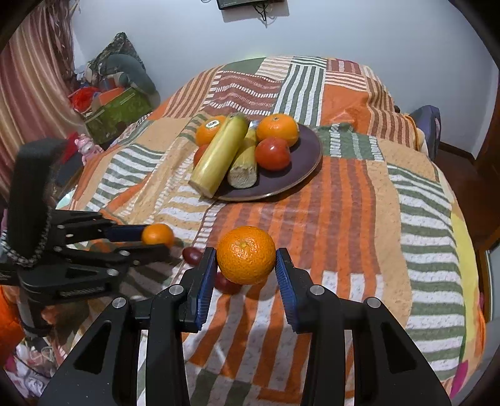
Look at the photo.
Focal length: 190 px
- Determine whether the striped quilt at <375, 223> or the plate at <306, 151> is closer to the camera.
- the striped quilt
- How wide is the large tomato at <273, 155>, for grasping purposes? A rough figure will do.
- roughly 4 centimetres
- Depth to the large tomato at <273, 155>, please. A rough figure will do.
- roughly 23 centimetres
